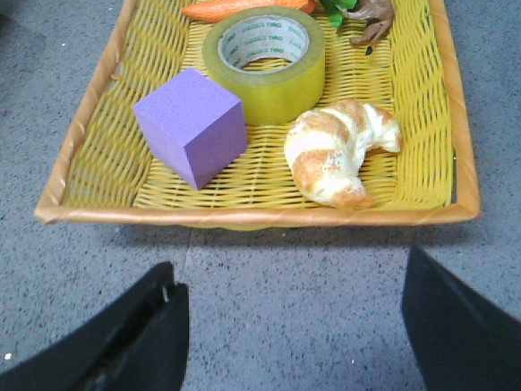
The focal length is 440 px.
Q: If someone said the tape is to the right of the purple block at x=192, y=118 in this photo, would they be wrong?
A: no
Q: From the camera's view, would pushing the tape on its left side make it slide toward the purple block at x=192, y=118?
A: no
